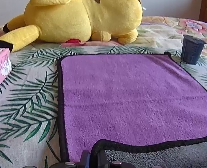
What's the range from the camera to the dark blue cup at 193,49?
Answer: Depth: 418 millimeters.
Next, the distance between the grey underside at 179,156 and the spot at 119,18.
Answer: I'd say 468 millimeters.
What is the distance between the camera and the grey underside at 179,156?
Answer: 164 millimeters.
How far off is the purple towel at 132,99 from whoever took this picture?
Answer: Somewhere near 276 millimeters.
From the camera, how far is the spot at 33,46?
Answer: 467 millimeters, roughly.
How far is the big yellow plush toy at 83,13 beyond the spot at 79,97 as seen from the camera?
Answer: Estimated 245 millimeters.
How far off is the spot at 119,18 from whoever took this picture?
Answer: The spot at 119,18 sits about 542 millimeters away.
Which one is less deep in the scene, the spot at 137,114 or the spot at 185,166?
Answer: The spot at 185,166 is nearer.
